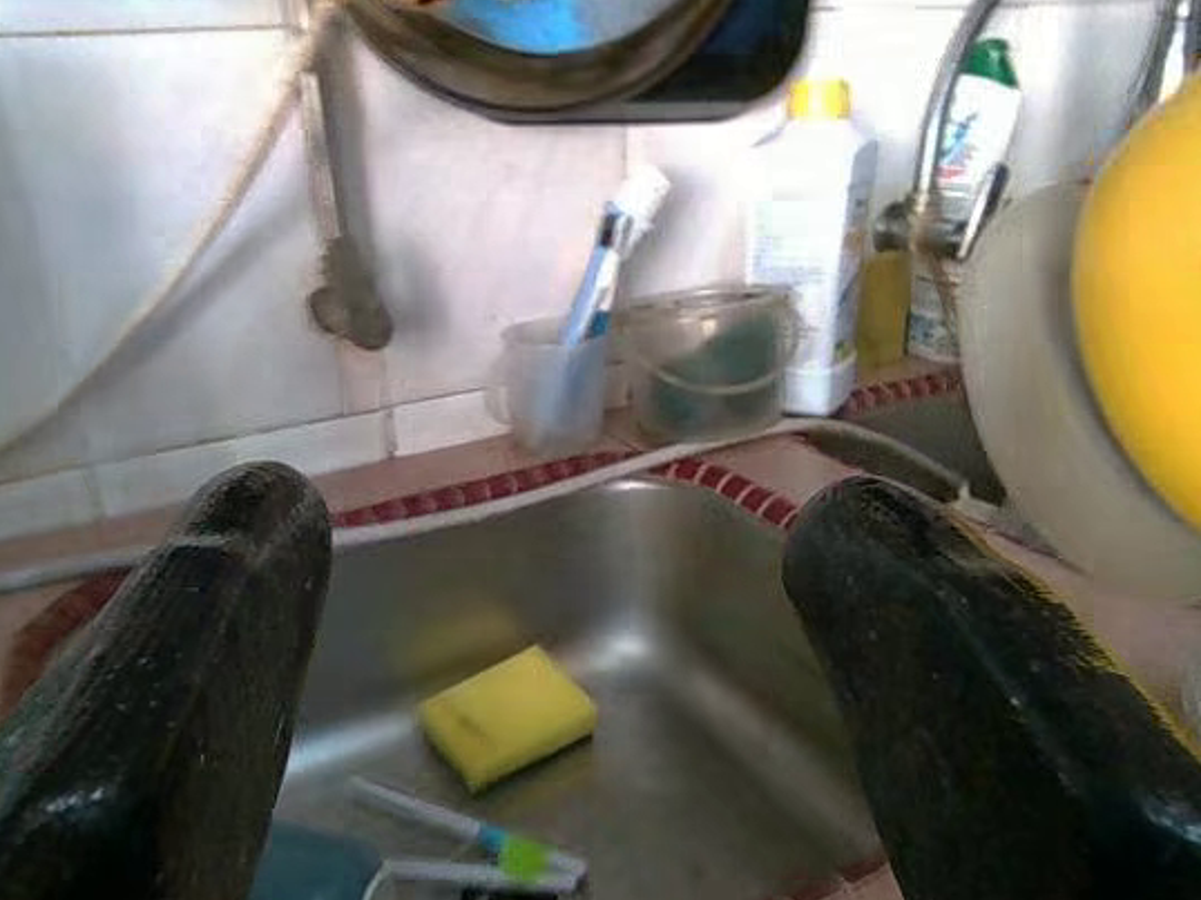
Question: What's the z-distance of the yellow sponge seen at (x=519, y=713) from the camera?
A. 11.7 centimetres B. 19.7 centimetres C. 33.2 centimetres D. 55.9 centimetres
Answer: D

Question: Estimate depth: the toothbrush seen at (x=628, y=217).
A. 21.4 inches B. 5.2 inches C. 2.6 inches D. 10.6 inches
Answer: A

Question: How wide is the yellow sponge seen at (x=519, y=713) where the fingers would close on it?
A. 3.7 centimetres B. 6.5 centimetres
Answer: B

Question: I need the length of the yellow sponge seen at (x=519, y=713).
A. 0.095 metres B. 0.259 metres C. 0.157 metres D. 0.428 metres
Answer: A

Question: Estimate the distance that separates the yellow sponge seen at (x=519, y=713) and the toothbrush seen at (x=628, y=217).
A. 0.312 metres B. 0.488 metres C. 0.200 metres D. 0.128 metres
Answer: A

